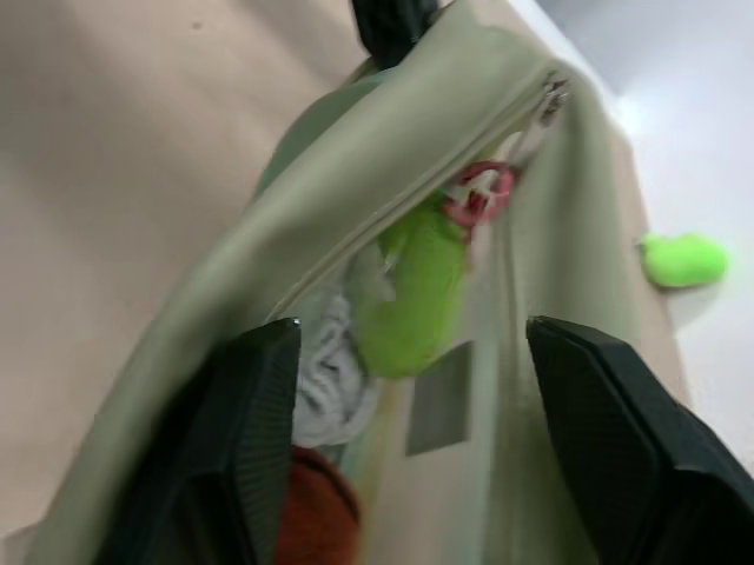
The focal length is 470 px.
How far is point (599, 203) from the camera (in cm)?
11.4
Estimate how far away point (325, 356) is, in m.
0.166
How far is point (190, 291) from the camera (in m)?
0.075
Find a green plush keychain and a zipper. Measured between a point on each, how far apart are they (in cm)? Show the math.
Green plush keychain: pixel (689, 259), depth ≈ 59.0 cm
Zipper: pixel (548, 93), depth ≈ 11.0 cm
Offset across the image ≈ 36.5 cm
Depth offset = 59.0 - 11.0 = 48.0 cm
Straight-line distance = √(offset across the image² + depth offset²) = √(36.5² + 48.0²) = 60.3 cm
